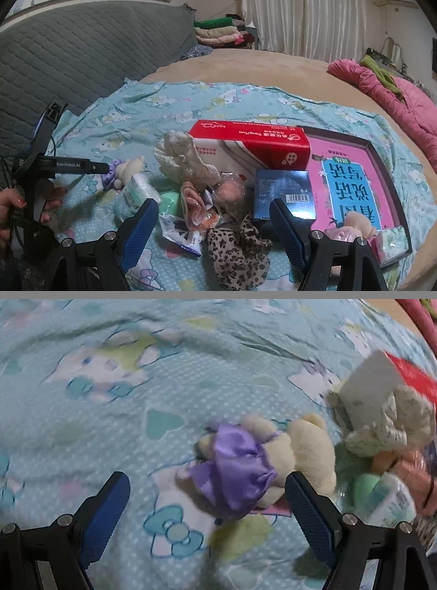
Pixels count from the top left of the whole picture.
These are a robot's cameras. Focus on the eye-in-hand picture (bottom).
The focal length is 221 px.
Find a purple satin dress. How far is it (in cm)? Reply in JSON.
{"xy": [244, 468], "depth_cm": 12.9}
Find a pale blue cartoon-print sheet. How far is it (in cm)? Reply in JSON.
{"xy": [104, 379], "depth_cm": 16.7}
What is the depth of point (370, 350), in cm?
31.8
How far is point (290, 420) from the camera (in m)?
0.184
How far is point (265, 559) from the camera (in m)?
0.132
